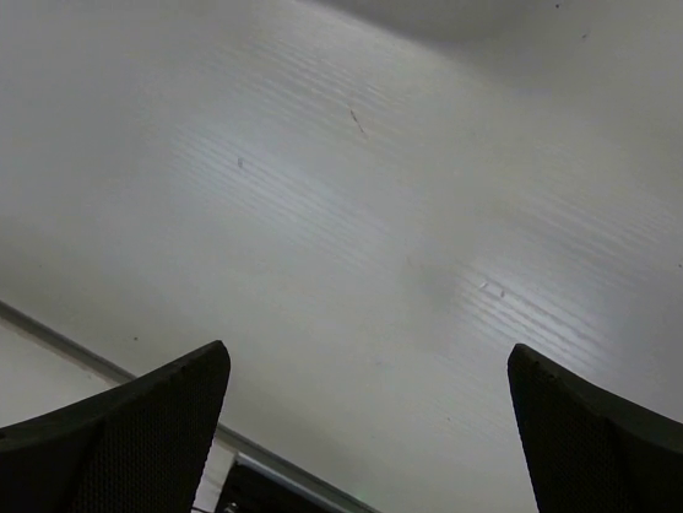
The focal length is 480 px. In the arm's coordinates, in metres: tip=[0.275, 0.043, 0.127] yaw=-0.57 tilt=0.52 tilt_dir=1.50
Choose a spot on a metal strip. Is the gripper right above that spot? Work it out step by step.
Metal strip: pixel (256, 457)
Where the gripper would land: (436, 238)
Offset right in the image ≈ -0.130 m
Offset up in the image ≈ -0.184 m
Image right, in the arm's axes = (cos(yaw), sin(yaw)) = (cos(-0.57), sin(-0.57)) = (0.842, -0.540)
Image up, in the arm's axes = (-sin(yaw), cos(yaw)) = (0.540, 0.842)
Move = offset right × image right + offset up × image up = -0.130 × (0.842, -0.540) + (-0.184) × (0.540, 0.842) = (-0.209, -0.085) m
Target = tip + move = (0.275, 0.043) + (-0.209, -0.085) = (0.066, -0.042) m
Length of the move = √((-0.209)² + (-0.085)²) = 0.226 m
Lined up (within 0.02 m)? 0.226 ≥ 0.02, so no
